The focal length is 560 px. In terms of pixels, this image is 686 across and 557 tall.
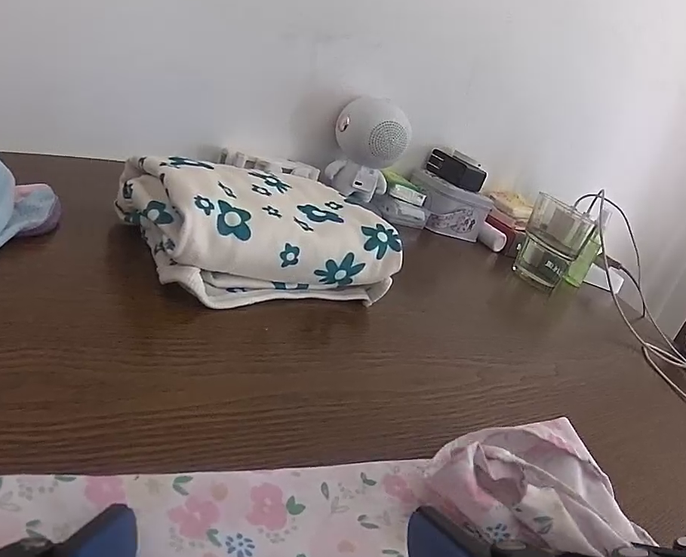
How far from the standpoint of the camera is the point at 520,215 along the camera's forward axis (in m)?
0.791

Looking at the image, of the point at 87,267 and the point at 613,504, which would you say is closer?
the point at 613,504

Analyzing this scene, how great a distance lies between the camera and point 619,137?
3.164 ft

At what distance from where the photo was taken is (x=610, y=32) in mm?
810

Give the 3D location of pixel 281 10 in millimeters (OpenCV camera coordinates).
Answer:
(-55, -286, 543)

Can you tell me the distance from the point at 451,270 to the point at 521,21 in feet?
1.334

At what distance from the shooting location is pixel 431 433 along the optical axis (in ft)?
0.933

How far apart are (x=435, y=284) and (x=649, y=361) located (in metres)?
0.331

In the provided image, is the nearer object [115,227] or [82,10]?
[115,227]

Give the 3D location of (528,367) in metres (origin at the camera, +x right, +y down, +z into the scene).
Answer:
(0.149, 0.066, 0.428)

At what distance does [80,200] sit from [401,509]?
0.329 m

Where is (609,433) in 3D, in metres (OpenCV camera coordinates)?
(0.207, 0.108, 0.385)

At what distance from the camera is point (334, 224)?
1.236ft

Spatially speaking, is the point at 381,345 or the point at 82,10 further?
the point at 82,10

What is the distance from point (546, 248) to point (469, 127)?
0.206 m

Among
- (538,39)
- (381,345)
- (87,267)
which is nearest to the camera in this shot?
(87,267)

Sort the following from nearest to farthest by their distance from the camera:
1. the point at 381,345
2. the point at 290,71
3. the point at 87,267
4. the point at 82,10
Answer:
the point at 87,267, the point at 381,345, the point at 82,10, the point at 290,71

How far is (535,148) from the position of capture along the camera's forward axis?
0.853m

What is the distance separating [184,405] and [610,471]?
27.7 cm

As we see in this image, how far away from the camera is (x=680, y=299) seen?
145.8 cm

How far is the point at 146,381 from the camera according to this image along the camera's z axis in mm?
233

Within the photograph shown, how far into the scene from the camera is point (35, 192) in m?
0.330

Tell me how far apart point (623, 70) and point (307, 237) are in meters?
0.829
